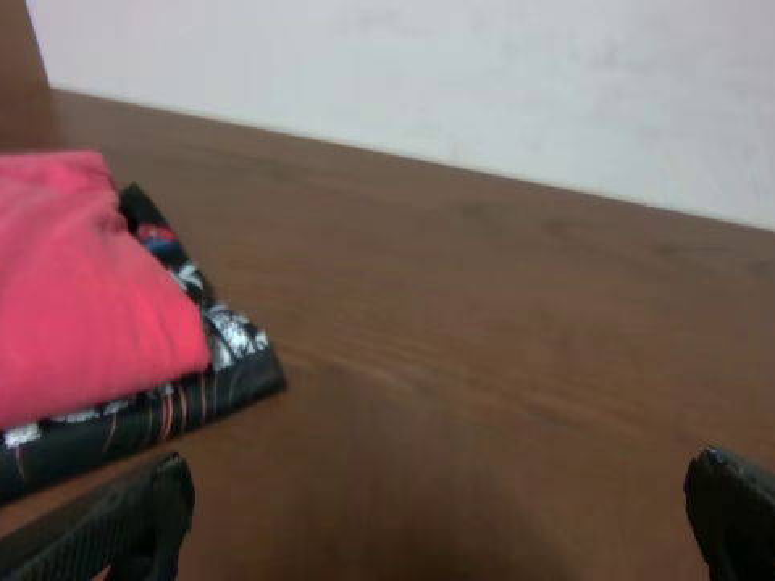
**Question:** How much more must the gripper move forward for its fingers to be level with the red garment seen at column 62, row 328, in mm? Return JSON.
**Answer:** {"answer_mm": 123}

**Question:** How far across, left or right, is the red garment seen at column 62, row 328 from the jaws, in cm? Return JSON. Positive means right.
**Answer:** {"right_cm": -16.3}

